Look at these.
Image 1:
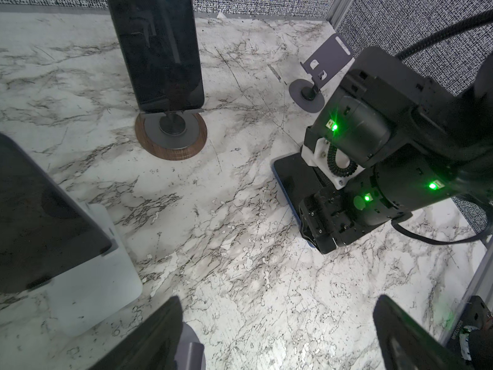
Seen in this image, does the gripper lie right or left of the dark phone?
right
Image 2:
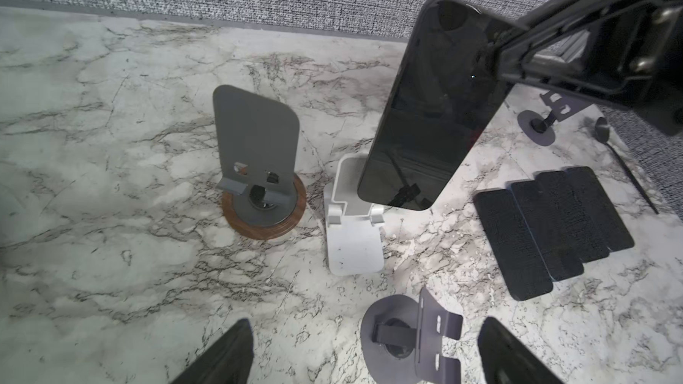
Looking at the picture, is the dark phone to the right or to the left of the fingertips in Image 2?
right
